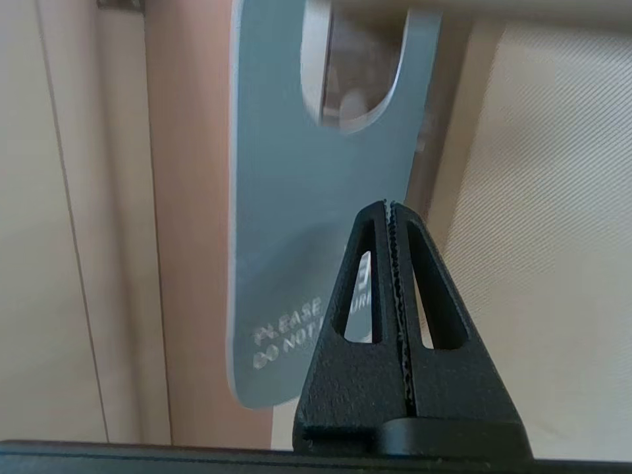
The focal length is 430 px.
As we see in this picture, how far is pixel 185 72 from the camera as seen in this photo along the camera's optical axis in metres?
0.45

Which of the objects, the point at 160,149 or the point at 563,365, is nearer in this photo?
the point at 563,365

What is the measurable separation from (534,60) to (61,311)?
550 mm

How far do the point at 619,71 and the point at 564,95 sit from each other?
0.02 metres

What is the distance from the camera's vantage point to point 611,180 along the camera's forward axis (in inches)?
5.87

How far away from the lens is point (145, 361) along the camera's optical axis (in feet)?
2.14

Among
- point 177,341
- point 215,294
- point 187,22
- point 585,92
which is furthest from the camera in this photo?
point 177,341

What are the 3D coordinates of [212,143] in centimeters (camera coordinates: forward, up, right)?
(45.3, 9.8, -10.8)

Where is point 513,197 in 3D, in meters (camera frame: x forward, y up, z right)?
(0.178, 0.017, 0.085)

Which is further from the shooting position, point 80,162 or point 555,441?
point 80,162

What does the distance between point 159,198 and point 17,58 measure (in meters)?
0.22

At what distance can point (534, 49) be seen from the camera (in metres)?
0.16

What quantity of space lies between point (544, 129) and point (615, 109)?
0.03 m

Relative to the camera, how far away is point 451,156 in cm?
19.2

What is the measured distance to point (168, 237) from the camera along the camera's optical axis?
0.59m

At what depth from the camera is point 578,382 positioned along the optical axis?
176mm

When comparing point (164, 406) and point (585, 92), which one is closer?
point (585, 92)

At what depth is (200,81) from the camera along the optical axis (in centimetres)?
43.7

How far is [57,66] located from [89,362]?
358mm

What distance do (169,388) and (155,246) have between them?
26.2 cm

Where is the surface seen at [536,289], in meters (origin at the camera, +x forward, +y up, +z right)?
(0.180, -0.023, 0.097)

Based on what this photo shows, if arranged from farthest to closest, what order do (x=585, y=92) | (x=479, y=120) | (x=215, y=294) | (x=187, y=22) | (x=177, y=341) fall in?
(x=177, y=341), (x=215, y=294), (x=187, y=22), (x=479, y=120), (x=585, y=92)

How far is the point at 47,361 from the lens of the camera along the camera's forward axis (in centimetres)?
52.9
